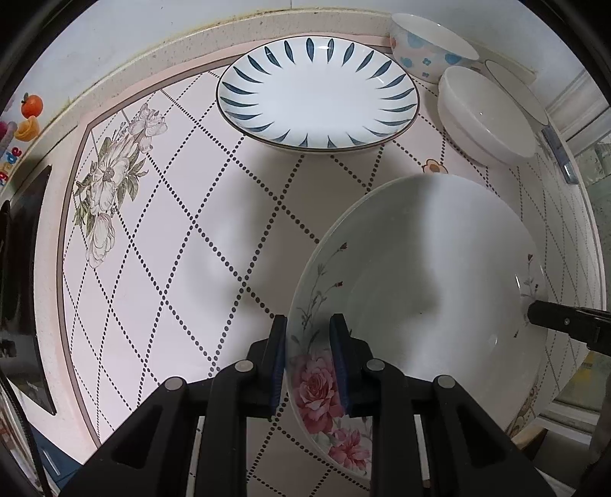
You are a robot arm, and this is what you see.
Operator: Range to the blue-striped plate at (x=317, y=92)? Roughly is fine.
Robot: Approx. 7 in
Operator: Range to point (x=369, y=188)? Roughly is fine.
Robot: Approx. 6 in
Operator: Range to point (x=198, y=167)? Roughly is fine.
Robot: Approx. 7 in
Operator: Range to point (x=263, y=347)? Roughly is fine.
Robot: Approx. 4 in
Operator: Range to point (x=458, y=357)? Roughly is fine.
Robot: Approx. 5 in
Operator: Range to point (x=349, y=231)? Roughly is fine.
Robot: Approx. 4 in
